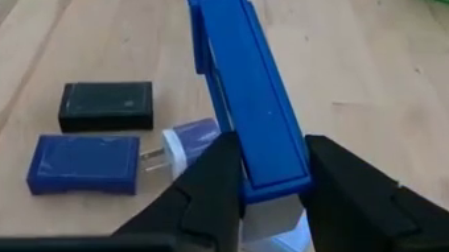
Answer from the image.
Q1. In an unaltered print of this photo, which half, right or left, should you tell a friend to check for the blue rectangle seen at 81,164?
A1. left

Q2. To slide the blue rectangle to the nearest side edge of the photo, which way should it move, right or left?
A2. left

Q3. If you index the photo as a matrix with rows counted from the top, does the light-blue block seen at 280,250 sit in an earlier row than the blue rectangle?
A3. no

